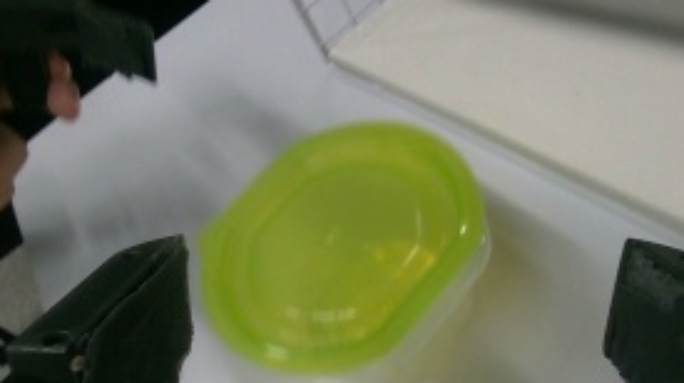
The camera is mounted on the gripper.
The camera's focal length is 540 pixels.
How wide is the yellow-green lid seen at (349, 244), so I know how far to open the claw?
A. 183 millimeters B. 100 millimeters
B

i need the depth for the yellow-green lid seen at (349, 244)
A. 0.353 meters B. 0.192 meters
B

